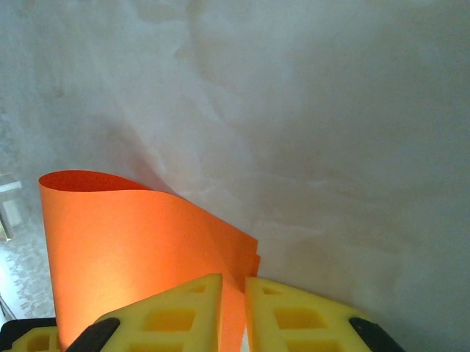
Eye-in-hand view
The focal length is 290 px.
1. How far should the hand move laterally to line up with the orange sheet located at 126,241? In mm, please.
Around 41 millimeters to the left.
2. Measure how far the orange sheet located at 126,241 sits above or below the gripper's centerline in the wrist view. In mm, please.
It's 5 millimeters up.
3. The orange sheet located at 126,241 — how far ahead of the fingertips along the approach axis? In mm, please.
18 millimeters along the approach axis.
